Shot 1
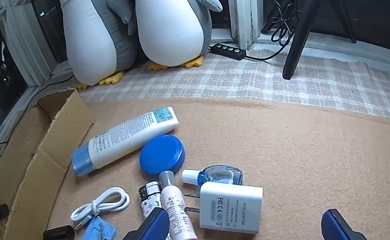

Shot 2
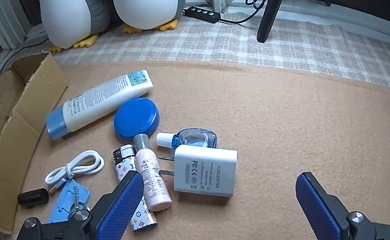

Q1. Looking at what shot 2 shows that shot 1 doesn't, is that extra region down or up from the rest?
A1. down

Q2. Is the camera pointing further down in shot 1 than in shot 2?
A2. no

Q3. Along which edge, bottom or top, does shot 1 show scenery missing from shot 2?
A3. top

